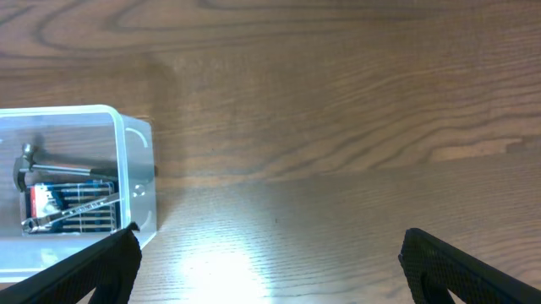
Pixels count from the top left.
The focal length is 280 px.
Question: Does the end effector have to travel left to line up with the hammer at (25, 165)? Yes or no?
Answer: yes

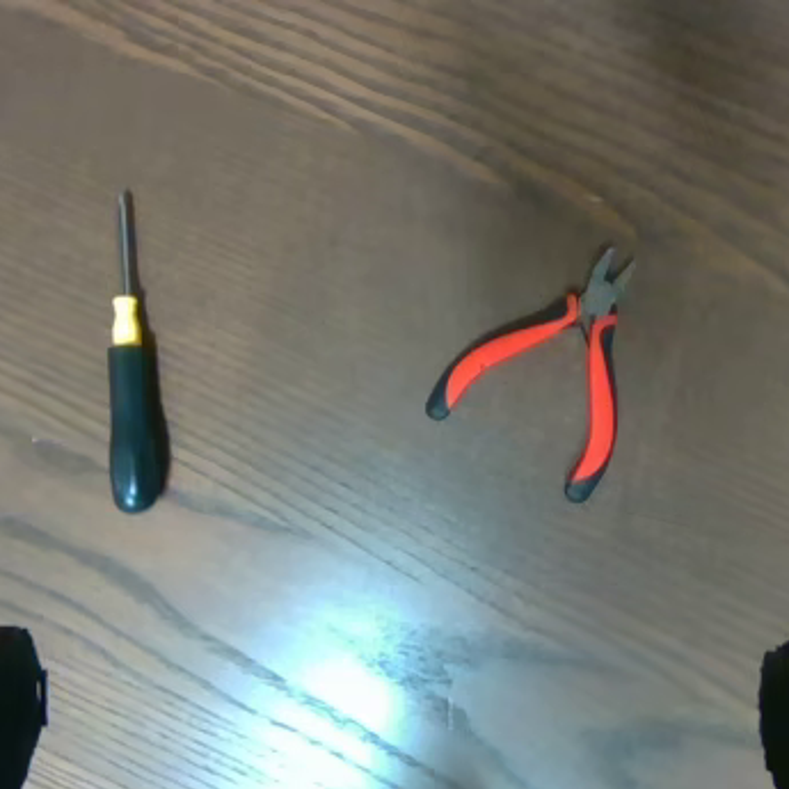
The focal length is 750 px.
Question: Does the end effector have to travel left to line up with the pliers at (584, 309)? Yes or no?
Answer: no

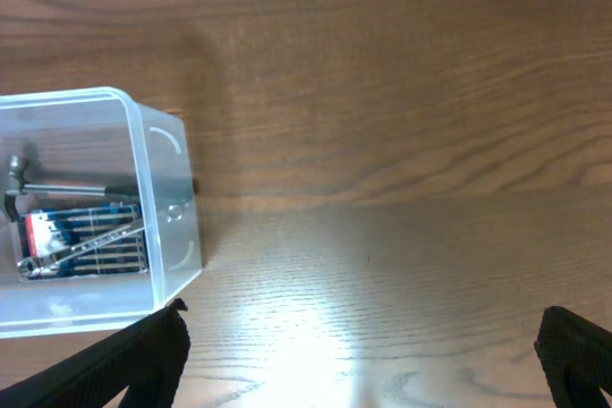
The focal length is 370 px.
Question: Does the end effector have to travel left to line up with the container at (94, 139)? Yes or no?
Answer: yes

